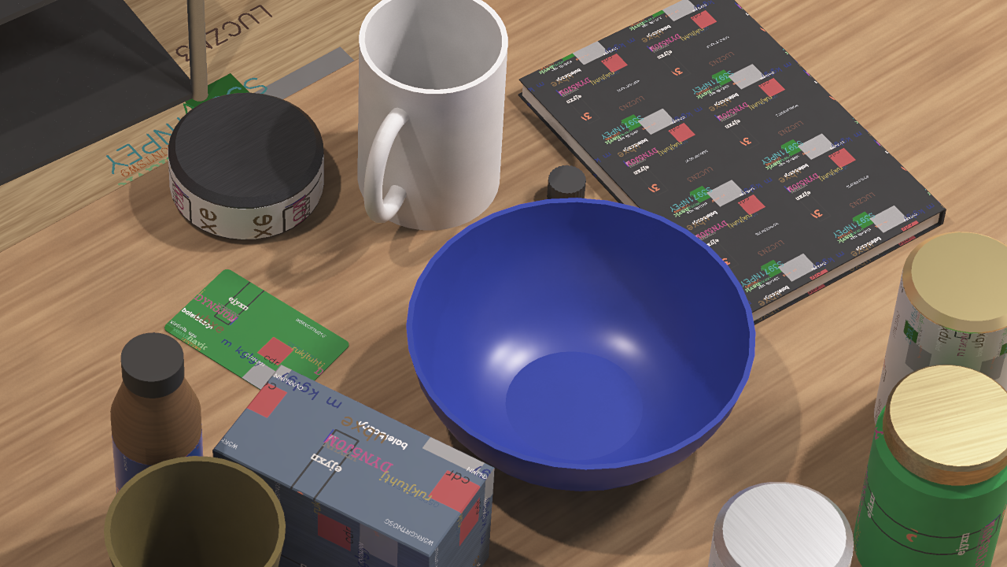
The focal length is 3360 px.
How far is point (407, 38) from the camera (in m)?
1.837
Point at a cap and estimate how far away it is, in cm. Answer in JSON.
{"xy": [566, 183], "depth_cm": 185.4}
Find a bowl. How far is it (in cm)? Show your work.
Location: (580, 342)
Endpoints: (424, 394), (742, 288)
Apparent size = √((742 - 424)² + (394 - 288)²) = 335 px
Real size ≈ 18.0 cm
Depth = focal length × real size / apparent size = 3360 × 18.0 / 335 = 180.5 cm
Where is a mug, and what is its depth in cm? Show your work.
Location: (425, 131)
Endpoints: (358, 114), (502, 115)
Apparent size = √((502 - 358)² + (115 - 114)²) = 144 px
Real size ≈ 7.8 cm
Depth = focal length × real size / apparent size = 3360 × 7.8 / 144 = 182.0 cm
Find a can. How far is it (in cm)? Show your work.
Location: (246, 166)
Endpoints: (168, 166), (323, 166)
Apparent size = 323 - 168 = 155 px
Real size ≈ 8.4 cm
Depth = focal length × real size / apparent size = 3360 × 8.4 / 155 = 182.1 cm
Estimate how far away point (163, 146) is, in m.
2.968
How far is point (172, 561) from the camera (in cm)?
166.6
